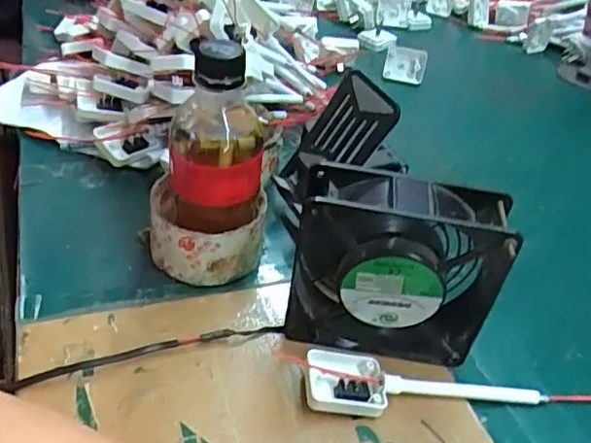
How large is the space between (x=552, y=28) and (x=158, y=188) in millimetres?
644

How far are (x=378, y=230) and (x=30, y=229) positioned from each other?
0.27 meters

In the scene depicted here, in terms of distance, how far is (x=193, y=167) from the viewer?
0.35m

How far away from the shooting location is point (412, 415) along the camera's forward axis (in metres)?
0.35

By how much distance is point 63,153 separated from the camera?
50.3cm

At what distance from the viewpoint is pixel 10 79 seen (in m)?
0.56

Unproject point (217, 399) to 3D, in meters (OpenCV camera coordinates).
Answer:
(-0.047, 0.107, 0.346)

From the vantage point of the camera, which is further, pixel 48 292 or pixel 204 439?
pixel 48 292

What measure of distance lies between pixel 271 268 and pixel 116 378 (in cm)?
14.0

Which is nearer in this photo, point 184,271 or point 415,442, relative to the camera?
point 415,442

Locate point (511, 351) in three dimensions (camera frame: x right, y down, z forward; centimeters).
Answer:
(15.1, 9.0, 40.1)

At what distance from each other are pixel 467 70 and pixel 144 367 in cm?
56.7

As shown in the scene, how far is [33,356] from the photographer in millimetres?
351

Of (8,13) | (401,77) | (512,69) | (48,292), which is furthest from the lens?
(8,13)

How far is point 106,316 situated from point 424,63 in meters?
0.49

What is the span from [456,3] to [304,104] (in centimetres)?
42.7

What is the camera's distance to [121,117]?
0.50m

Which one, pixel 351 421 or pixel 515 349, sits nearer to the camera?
pixel 351 421

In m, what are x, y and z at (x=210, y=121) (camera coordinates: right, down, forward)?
(-0.053, -0.062, 0.360)

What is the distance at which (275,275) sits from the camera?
17.21 inches

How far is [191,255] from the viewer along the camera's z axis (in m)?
0.40

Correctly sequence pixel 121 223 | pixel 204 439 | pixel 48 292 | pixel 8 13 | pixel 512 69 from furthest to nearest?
pixel 8 13 > pixel 512 69 > pixel 121 223 > pixel 48 292 > pixel 204 439

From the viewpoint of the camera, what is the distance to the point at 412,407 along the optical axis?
353mm
